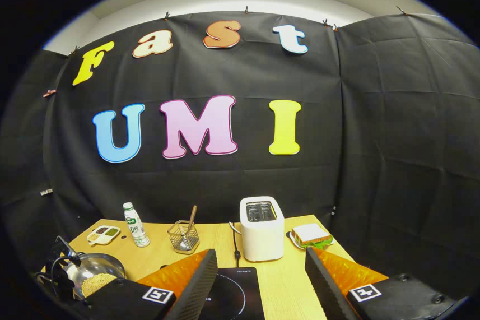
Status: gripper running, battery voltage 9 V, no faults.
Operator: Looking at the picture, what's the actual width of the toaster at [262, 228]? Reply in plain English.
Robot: Somewhere near 12.3cm.
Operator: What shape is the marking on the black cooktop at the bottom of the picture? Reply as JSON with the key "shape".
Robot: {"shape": "circle"}
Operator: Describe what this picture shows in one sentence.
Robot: A fisheye view from a gripper shows a wooden table with a toaster, a bottle, a wire basket and other items, in front of a black backdrop with colourful letters spelling "Fast UMI".
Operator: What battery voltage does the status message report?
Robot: The status message reports a battery voltage of 9 V.
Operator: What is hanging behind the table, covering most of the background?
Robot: It is a black cloth or curtain.
